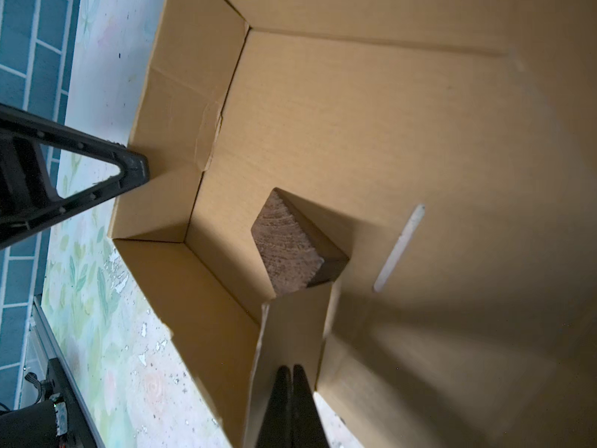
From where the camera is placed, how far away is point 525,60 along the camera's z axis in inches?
3.50

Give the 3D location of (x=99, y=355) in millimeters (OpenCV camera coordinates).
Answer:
(-238, 147, 284)

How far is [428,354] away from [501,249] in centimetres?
4.4

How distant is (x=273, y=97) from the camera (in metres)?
0.152

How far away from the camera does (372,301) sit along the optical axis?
110 mm

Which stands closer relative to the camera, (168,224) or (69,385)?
(168,224)

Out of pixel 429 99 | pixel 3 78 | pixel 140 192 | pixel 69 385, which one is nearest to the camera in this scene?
pixel 429 99

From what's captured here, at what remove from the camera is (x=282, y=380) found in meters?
0.081

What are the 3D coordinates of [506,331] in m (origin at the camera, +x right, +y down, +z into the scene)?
(0.069, 0.034, 0.086)

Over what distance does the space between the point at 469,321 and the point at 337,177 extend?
76 mm

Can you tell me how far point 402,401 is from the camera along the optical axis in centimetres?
10.1

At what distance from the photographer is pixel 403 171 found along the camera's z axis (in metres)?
0.107

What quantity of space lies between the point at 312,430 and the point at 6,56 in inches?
27.29

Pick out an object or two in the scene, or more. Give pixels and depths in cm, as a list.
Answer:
- dark brown block [292, 248]: 11.5 cm

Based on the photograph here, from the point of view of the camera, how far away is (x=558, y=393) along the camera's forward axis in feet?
0.256

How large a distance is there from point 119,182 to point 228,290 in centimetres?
8.8

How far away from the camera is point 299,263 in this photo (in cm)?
11.1

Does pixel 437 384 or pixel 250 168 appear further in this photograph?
pixel 250 168
